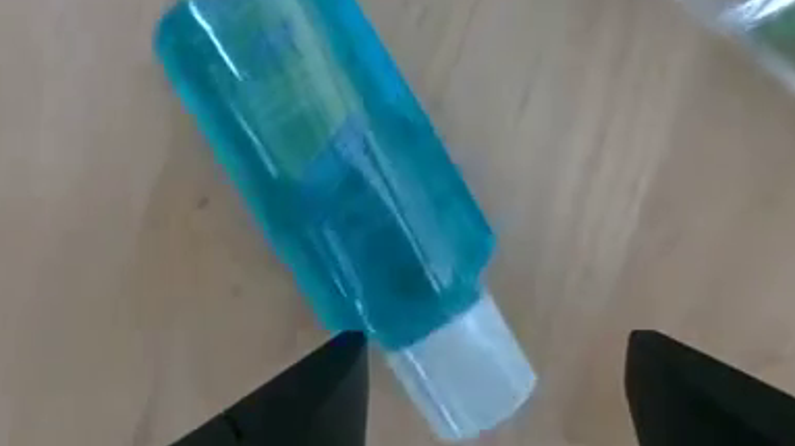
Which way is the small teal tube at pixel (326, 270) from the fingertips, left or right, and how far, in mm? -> 29mm left
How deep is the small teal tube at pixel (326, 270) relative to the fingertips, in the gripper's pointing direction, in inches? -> 0.6in
